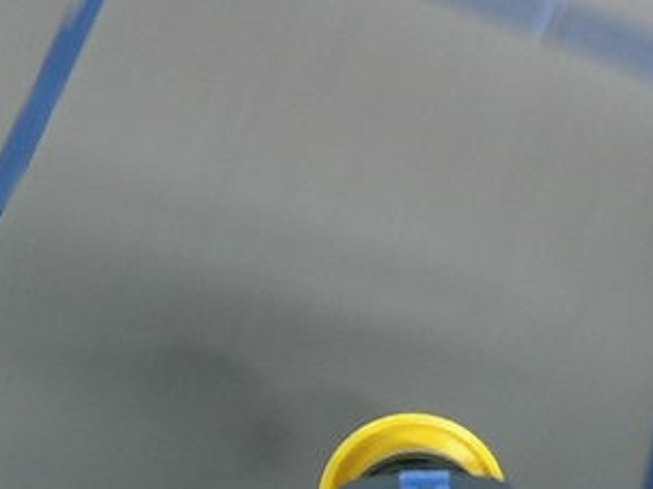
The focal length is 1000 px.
What's the distance to point (505, 100) from the camera position (cm)? Answer in a sentence. Answer: Point (505, 100) is at a depth of 36.9 cm.
Could you estimate how far point (22, 188) is from the camera (cm)? Answer in a sentence. Answer: The range from the camera to point (22, 188) is 34.0 cm.
camera to point (524, 412) distance pls
I need it in cm. Answer in a sentence. Answer: The z-distance from the camera to point (524, 412) is 33.2 cm.
What's the range from the camera to point (330, 186) (cm)? Answer in a sentence. Answer: From the look of it, point (330, 186) is 35.1 cm from the camera.
Less than 74 cm from the camera: is that where point (100, 173) is? Yes or no? Answer: yes
Depth to point (106, 421), please. I need it in cm. Answer in a sentence. Answer: The depth of point (106, 421) is 31.8 cm.
How far away does point (561, 229) sit from the point where this was shot (cm)? Answer in a sentence. Answer: Point (561, 229) is at a depth of 35.4 cm.
Find the distance between point (100, 173) and point (22, 188). I need it in cm. Answer in a sentence. Answer: The Euclidean distance from point (100, 173) to point (22, 188) measures 2.6 cm.
